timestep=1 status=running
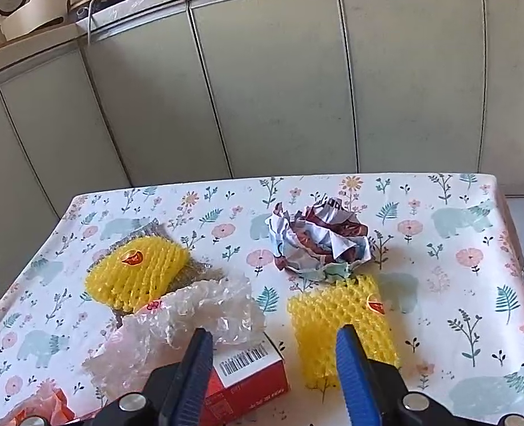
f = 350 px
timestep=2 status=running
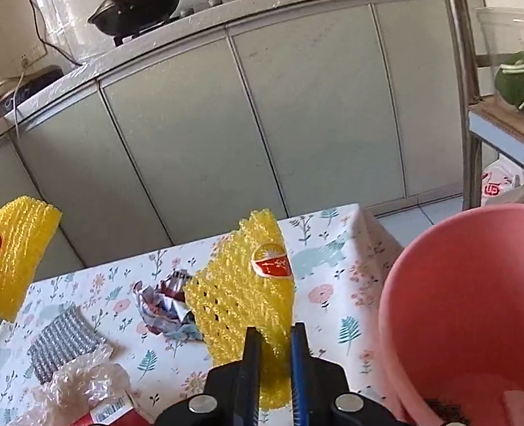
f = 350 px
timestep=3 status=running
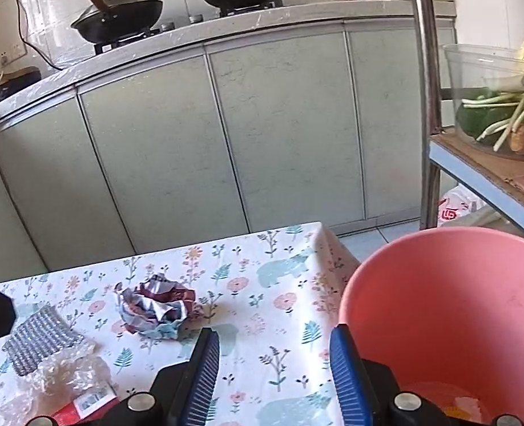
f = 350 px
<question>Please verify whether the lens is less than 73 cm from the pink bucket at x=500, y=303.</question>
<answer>Yes</answer>
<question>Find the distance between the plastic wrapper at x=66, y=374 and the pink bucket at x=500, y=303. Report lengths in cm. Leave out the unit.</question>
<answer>41.0</answer>
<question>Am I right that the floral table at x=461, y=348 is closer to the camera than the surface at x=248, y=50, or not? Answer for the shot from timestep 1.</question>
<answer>Yes</answer>
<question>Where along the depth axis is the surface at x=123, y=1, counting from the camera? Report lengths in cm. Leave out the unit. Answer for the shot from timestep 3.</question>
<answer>94.5</answer>
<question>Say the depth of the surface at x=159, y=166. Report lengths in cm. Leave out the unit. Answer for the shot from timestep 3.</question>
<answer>104.0</answer>
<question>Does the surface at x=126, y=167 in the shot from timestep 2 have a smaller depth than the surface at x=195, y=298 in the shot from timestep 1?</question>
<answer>No</answer>
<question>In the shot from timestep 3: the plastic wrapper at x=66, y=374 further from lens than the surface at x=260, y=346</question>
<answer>No</answer>
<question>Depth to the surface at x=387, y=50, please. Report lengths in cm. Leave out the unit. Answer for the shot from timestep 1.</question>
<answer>83.2</answer>
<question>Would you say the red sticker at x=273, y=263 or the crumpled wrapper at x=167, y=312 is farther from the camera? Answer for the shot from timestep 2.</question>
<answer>crumpled wrapper</answer>
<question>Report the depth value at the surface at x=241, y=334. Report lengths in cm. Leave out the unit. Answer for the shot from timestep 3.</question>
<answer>30.4</answer>
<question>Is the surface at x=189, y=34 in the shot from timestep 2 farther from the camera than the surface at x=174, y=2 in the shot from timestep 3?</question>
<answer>No</answer>
